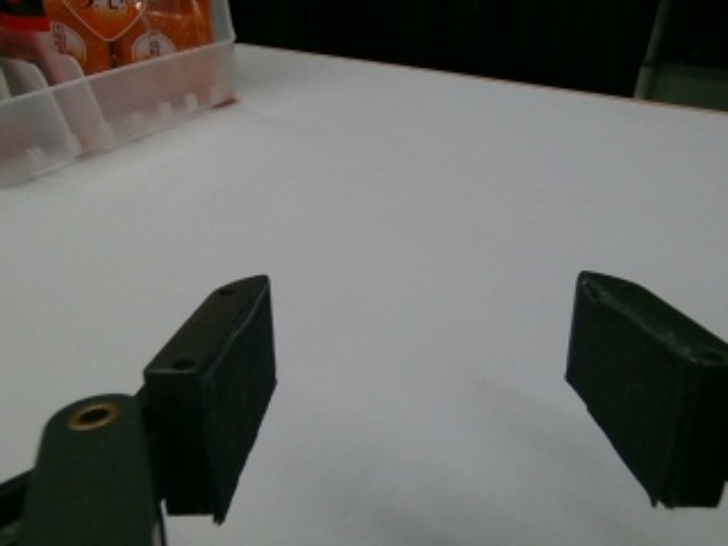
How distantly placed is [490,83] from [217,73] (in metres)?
0.24

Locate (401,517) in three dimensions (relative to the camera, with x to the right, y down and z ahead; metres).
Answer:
(0.010, 0.066, 0.133)

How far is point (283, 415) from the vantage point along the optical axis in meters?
0.16

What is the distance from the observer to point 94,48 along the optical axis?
1.301 feet

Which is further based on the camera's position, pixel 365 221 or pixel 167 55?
pixel 167 55

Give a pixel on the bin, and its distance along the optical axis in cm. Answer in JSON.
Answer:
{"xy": [71, 112], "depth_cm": 33.3}

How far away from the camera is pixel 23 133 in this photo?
315mm

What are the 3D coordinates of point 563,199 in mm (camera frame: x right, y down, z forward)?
(109, -40, 266)

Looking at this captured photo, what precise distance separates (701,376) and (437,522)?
89 millimetres

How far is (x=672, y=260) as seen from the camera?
216 mm

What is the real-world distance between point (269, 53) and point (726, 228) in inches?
20.25

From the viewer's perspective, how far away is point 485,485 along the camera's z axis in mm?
139

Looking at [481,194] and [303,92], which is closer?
[481,194]

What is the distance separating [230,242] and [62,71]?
0.20 meters

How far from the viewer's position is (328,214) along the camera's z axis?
26.9 cm

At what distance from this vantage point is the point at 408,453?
14.9 cm

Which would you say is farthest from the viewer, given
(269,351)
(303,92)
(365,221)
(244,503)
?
(303,92)

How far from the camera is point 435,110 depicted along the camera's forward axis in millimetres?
397
